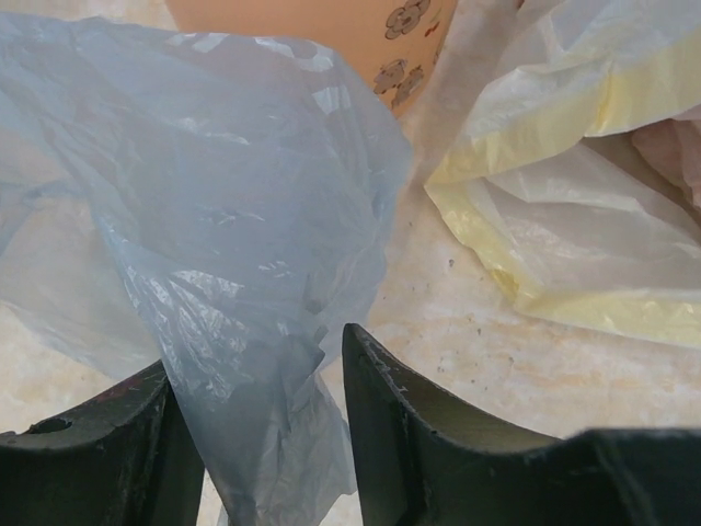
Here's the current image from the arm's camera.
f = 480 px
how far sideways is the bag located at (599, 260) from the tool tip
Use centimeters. right: 23.3
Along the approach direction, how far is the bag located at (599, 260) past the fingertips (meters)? 0.147
